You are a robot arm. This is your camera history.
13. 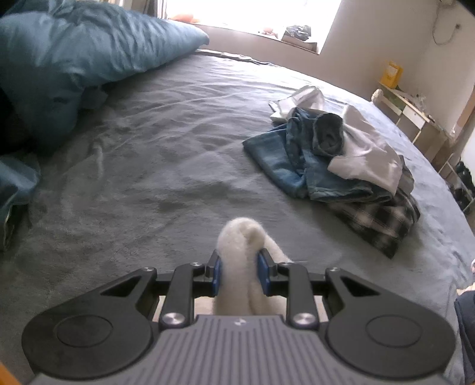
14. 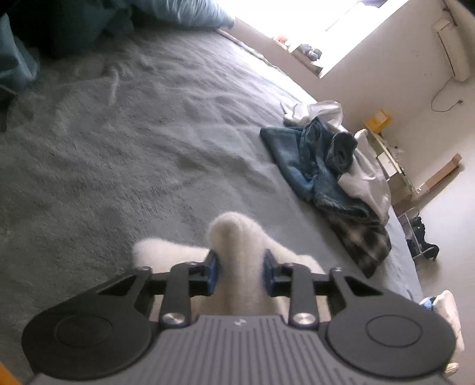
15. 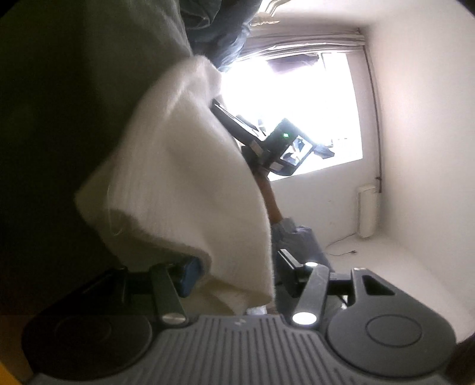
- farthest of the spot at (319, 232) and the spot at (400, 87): the spot at (319, 232)
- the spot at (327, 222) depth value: 286.7 cm
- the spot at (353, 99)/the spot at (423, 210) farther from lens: the spot at (353, 99)
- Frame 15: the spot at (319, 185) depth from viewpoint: 267.7 cm
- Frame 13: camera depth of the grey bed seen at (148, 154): 38.7 cm
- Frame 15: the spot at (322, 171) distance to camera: 262.5 cm
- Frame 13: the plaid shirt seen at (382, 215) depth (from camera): 36.5 cm
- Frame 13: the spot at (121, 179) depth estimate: 33.4 cm
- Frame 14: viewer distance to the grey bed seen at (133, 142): 23.1 cm
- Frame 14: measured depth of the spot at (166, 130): 27.9 cm
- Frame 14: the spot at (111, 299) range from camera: 6.4 cm
